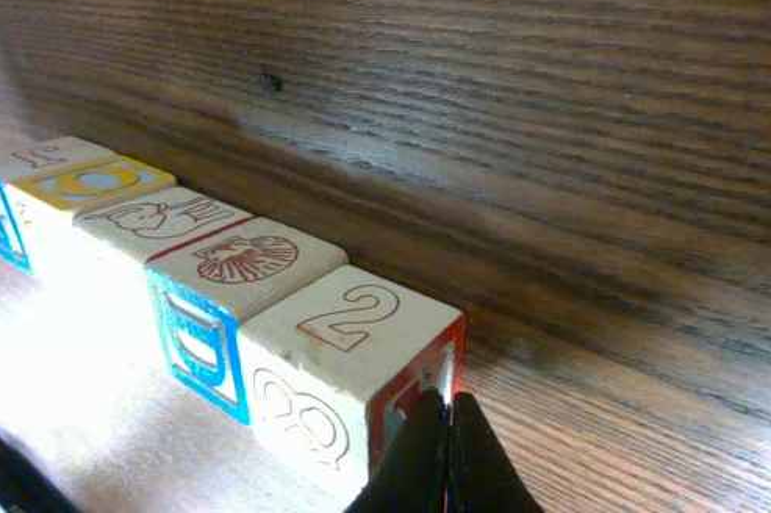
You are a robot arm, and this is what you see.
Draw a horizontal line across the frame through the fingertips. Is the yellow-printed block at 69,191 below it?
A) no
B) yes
A
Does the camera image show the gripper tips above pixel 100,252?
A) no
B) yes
A
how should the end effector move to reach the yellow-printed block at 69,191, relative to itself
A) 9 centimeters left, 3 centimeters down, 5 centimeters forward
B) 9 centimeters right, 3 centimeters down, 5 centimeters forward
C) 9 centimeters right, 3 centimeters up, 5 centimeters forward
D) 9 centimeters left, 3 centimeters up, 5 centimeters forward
D
